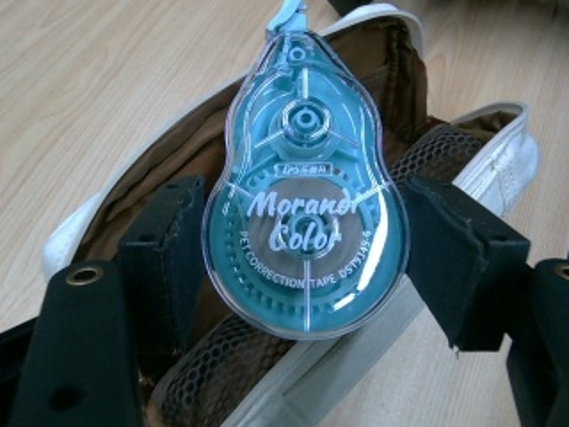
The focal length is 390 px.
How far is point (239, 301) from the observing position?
0.299 feet

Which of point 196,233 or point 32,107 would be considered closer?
point 196,233

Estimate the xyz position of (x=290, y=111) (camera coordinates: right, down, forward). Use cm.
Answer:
(0.1, -2.5, 9.5)

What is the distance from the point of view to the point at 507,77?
0.298 m

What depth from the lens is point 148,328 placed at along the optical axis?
0.079 metres

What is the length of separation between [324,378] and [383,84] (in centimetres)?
17.0

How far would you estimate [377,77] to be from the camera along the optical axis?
217mm

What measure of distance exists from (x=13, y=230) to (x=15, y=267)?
0.083ft

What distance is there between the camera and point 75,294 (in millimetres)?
67

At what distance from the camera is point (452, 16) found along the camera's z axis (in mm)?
322

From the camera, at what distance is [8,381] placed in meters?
0.067

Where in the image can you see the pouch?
(470,152)

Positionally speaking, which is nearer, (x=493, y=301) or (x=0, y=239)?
(x=493, y=301)

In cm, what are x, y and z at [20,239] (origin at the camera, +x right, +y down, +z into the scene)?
(-16.5, 1.6, 23.7)

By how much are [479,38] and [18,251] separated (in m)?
0.370

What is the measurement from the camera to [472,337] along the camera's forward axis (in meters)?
0.081

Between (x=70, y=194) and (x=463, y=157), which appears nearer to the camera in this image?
(x=463, y=157)

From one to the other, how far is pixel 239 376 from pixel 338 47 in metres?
0.151
